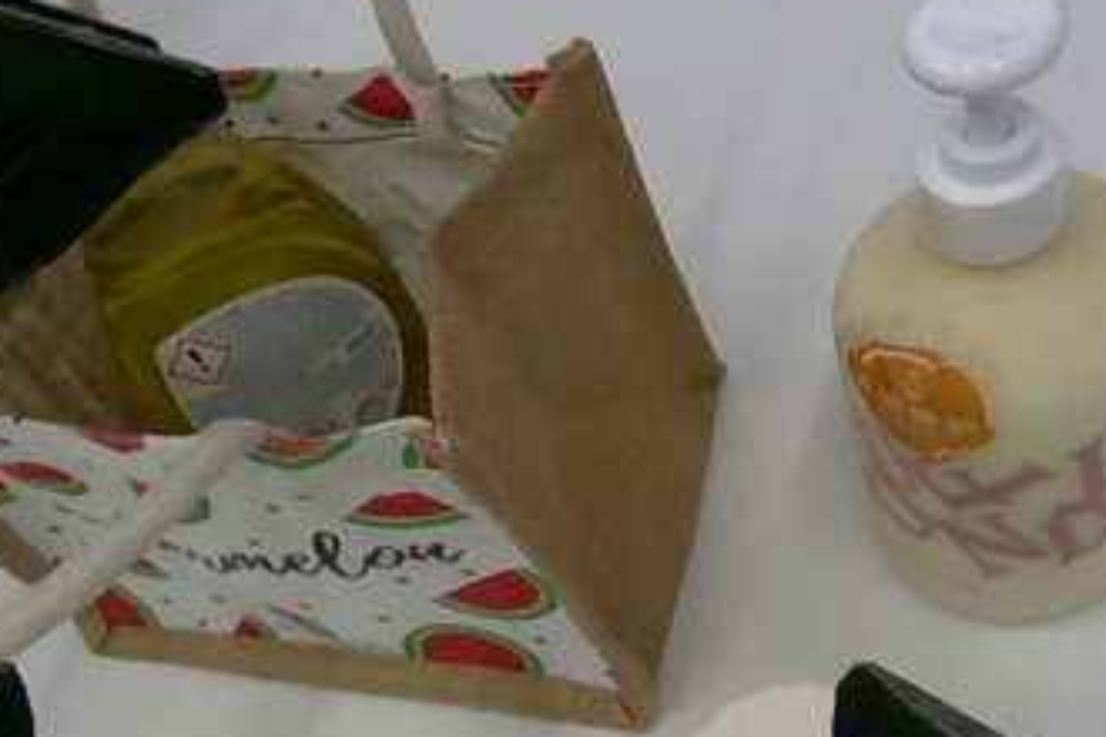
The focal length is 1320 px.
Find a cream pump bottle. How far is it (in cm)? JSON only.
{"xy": [1007, 299], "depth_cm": 28.5}
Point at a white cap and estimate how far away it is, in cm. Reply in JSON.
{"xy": [983, 38], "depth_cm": 24.8}
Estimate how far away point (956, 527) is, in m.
0.340
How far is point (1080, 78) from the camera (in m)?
0.474
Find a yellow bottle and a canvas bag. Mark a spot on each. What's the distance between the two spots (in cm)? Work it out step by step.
Yellow bottle: at (253, 299), depth ≈ 39.1 cm
Canvas bag: at (484, 557), depth ≈ 34.9 cm
Offset in the image plane ≈ 10.1 cm
Depth offset = 39.1 − 34.9 = 4.2 cm
Distance = √(offset in the image plane² + depth offset²) = √(10.1² + 4.2²) = 10.9 cm
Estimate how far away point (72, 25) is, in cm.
33.0
